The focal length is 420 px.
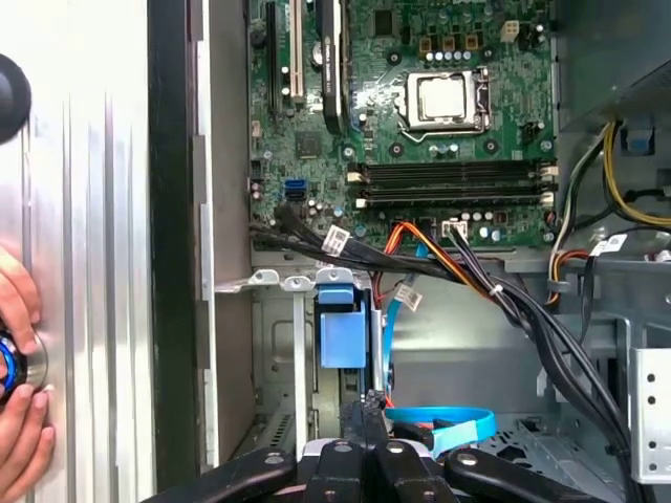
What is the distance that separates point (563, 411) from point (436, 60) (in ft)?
0.979

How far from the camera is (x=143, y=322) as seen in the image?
36.5 cm

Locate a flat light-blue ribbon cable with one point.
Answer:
(480,423)

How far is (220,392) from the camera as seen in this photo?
255 mm

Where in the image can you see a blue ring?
(13, 362)

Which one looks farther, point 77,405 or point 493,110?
point 77,405

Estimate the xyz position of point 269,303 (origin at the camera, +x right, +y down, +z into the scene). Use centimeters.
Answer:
(-5.6, 4.0, 35.5)

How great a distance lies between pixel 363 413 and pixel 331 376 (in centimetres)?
4.3

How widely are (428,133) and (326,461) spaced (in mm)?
281

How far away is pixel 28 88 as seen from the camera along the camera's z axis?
36.8cm

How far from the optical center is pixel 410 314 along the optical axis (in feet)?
1.154

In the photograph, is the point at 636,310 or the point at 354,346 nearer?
the point at 354,346

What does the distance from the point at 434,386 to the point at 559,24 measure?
1.035 ft

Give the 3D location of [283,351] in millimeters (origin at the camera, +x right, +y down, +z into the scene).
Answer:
(-45, 82, 356)

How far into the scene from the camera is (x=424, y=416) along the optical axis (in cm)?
22.5

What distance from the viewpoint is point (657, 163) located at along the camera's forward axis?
0.332 m

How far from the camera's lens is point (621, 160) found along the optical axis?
1.096ft

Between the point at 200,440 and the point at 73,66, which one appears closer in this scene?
the point at 200,440

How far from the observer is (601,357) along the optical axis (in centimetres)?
33.0
